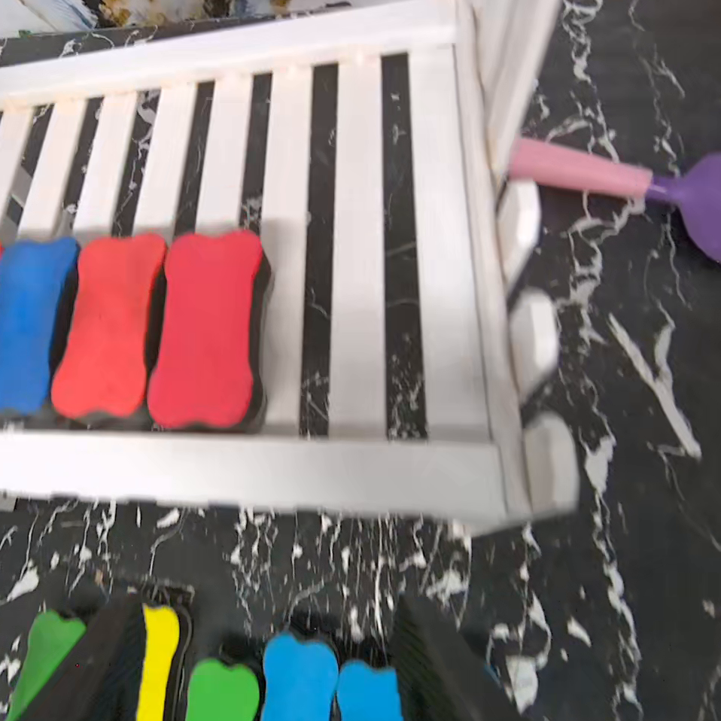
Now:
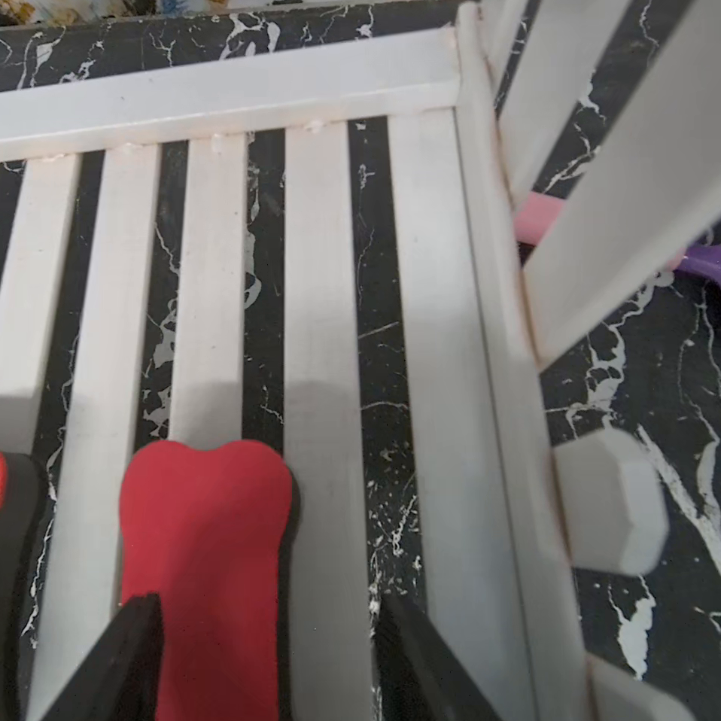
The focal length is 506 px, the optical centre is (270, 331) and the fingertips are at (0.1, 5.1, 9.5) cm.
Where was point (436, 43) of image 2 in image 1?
[442, 1]
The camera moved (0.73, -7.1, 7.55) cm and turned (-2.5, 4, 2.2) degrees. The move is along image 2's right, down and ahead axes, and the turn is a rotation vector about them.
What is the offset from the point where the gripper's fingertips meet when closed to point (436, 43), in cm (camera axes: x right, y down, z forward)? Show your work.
Same point in image 1: (442, 1)
Lens distortion: small, but non-square pixels can throw off triangulation
Depth ~ 15.2 cm
Right of the camera ~ 5.0 cm
Down from the camera ~ -8.1 cm
From the fingertips = (right, down, depth) - fingertips = (5.0, -8.1, 15.2) - (0.1, 5.1, 9.5) = (4.9, -13.2, 5.7) cm
Between the fingers? no
